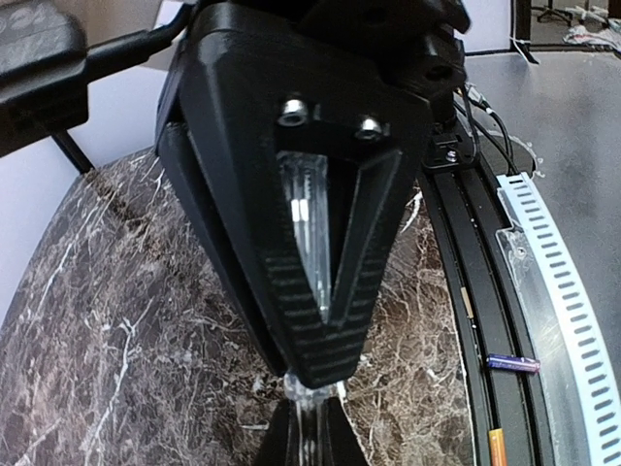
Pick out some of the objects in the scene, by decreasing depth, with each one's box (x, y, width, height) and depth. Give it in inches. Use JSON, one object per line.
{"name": "purple battery", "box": [487, 354, 53, 19], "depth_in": 8.1}
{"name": "orange stick", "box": [489, 429, 18, 37], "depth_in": 6.9}

